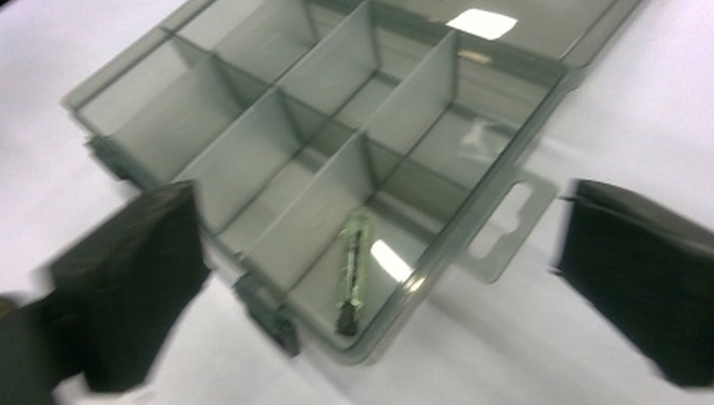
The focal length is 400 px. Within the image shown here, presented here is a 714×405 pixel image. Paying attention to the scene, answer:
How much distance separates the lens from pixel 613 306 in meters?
0.077

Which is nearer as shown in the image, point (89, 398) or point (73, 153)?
point (89, 398)

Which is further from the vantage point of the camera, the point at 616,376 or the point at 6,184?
the point at 6,184

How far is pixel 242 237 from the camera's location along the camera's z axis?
184mm

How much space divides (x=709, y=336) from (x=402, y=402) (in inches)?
3.90

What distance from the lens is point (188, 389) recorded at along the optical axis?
15.4cm

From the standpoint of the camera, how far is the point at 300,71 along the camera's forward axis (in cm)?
17.5

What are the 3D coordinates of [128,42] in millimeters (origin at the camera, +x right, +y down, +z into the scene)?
(-171, -119, 291)

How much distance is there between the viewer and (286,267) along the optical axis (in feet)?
0.503

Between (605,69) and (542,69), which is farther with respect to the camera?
(605,69)

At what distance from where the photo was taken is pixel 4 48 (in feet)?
1.071

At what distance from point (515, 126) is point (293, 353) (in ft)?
0.457

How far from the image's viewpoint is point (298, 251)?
0.156 m

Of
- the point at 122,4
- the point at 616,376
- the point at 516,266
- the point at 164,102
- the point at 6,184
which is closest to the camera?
the point at 616,376

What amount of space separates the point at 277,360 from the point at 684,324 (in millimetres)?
130

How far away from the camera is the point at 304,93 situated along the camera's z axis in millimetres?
183

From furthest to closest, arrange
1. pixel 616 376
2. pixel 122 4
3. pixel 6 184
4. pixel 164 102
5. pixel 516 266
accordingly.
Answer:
1. pixel 122 4
2. pixel 6 184
3. pixel 164 102
4. pixel 516 266
5. pixel 616 376

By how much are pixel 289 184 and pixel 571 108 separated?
138 millimetres

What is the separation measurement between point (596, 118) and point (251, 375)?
185 mm

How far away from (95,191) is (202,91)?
0.292 feet

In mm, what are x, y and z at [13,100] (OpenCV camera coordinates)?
(-251, -74, 284)

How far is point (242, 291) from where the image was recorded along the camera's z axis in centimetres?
13.4

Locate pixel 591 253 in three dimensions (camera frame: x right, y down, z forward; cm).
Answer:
(4.7, 1.0, 8.0)
